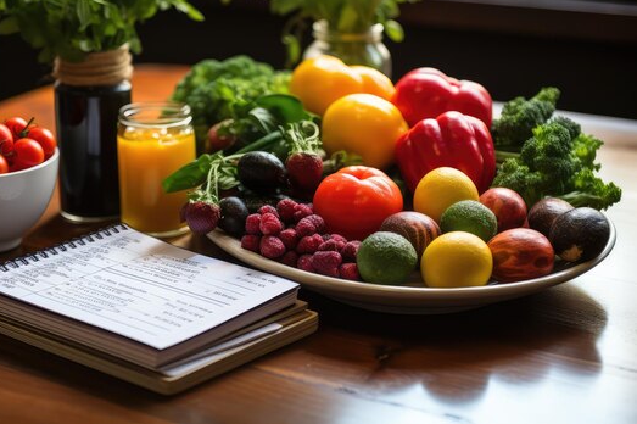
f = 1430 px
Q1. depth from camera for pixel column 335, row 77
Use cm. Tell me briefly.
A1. Its depth is about 141.8cm.

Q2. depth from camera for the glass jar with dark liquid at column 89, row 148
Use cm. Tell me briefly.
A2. Its depth is about 133.4cm.

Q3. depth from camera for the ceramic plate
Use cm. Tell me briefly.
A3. Its depth is about 110.6cm.

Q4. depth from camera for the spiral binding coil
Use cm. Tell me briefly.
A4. Its depth is about 119.3cm.

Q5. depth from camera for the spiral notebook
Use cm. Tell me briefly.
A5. Its depth is about 109.4cm.

